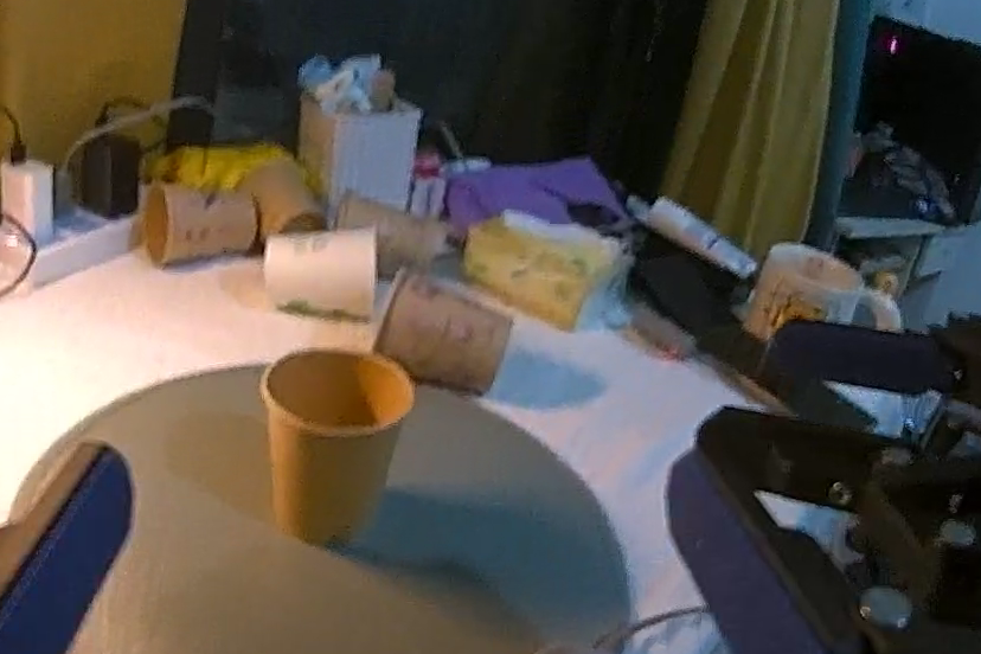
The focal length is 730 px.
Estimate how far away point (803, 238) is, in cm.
118.0
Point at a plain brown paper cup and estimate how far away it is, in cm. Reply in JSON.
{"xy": [184, 224], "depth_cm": 56.7}
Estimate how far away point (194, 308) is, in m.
0.533
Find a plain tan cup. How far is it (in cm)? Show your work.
Pixel: (335, 405)
Opposite edges: (338, 350), (338, 542)
Span in pixels = 542 − 350 = 192 px
Actual span ≈ 9.4 cm
Distance from the camera = focal length × actual span ÷ span in pixels = 730 × 9.4 ÷ 192 = 35.7 cm
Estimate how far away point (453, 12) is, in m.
0.999
